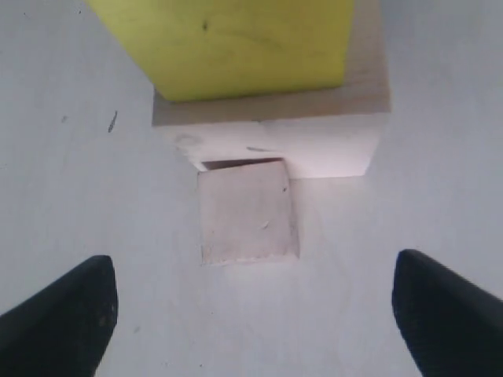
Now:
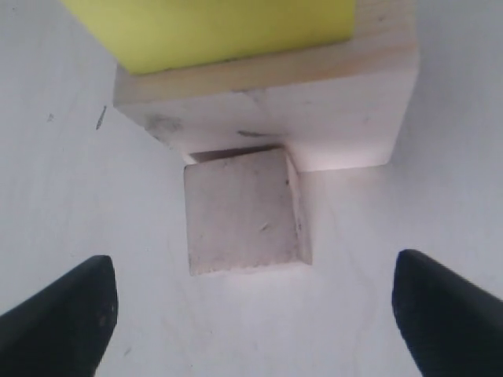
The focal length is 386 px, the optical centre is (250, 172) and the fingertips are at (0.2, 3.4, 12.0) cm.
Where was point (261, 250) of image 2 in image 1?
[262, 245]
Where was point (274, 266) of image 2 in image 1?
[271, 259]
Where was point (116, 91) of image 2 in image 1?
[154, 114]
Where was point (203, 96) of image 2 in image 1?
[225, 122]
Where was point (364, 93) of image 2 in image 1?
[350, 126]
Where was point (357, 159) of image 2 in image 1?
[339, 171]
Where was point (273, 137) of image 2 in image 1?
[274, 152]
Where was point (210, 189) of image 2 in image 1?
[220, 193]
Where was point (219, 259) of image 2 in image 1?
[227, 251]
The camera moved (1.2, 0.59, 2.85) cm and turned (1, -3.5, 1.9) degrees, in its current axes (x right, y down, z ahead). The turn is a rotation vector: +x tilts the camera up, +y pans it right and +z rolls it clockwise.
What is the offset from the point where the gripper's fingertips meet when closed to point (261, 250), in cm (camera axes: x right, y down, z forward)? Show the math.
Match in image 1: (262, 245)
Lens distortion: small
Corrected for the turn = (262, 245) rotated by (-1, 3.5, -1.9) degrees = (288, 251)
Disparity in x = 288 - 261 = 27 px
Pixels from centre = 288 - 250 = 38 px
Depth = (focal length * move right - pixels from centre * move ahead) / disparity = (386 * 1.2 - 38 * 2.85) / 27 = (463.2 - 108.3) / 27 = 354.9 / 27 = 13.1 cm
Right of the camera = (x - centre x) * depth / focal length = (261 - 250) * 13.1 / 386 = 0.4 cm
Down from the camera = (y - centre y) * depth / focal length = (250 - 172) * 13.1 / 386 = 2.6 cm
From the fingertips = (right, down, depth) - fingertips = (0.4, 2.6, 13.1) - (0.2, 3.4, 12.0) = (0.2, -0.8, 1.1) cm
If I closed now, would that point be between the fingertips? maybe
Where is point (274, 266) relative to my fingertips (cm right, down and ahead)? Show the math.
Match in image 1: (271, 259)
Lens distortion: small
Corrected for the turn = (271, 259) rotated by (-1, 3.5, -1.9) degrees = (298, 265)
Disparity in x = 298 - 274 = 24 px
Pixels from centre = 298 - 250 = 48 px
Depth = (focal length * move right - pixels from centre * move ahead) / disparity = (386 * 1.2 - 48 * 2.85) / 24 = (463.2 - 136.8) / 24 = 326.4 / 24 = 13.6 cm
Right of the camera = (x - centre x) * depth / focal length = (274 - 250) * 13.6 / 386 = 0.8 cm
Down from the camera = (y - centre y) * depth / focal length = (266 - 172) * 13.6 / 386 = 3.3 cm
From the fingertips = (right, down, depth) - fingertips = (0.8, 3.3, 13.6) - (0.2, 3.4, 12.0) = (0.6, -0.1, 1.6) cm
If I closed now, would that point be between the fingertips? no
